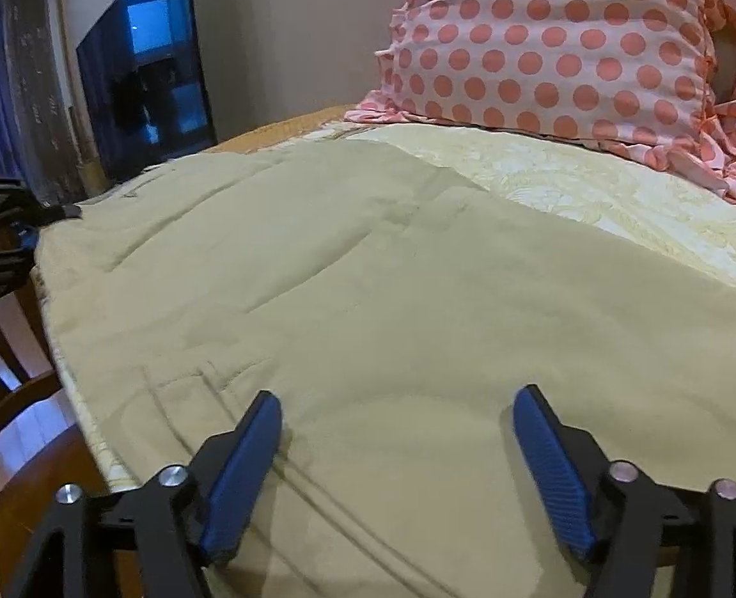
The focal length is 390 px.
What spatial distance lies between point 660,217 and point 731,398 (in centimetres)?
17.0

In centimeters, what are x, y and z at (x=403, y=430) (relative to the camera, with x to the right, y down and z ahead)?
(1.1, 4.1, 11.9)

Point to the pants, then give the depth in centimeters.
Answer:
[399,313], 16.3 centimeters

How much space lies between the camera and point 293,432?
122mm

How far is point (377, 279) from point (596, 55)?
1.168 feet

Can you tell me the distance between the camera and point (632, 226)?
211 millimetres

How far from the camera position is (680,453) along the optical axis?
0.296 feet

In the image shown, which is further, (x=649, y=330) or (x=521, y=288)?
(x=521, y=288)

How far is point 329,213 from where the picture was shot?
0.242 meters

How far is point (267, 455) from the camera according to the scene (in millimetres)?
102

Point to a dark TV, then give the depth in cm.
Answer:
(149,63), 76.5 cm

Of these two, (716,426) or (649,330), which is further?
(649,330)

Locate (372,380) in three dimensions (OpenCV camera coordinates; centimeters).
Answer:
(0.1, 2.8, 13.6)

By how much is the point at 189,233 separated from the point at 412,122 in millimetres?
361

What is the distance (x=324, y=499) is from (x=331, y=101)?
79.5cm

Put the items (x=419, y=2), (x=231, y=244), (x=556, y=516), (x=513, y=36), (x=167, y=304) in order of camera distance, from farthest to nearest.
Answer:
(x=419, y=2) > (x=513, y=36) > (x=231, y=244) > (x=167, y=304) > (x=556, y=516)

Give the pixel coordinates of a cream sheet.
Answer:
(623, 191)

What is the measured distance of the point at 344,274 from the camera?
0.192 meters

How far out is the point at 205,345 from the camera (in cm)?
16.2

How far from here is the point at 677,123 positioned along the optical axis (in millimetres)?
276

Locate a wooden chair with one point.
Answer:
(24, 398)
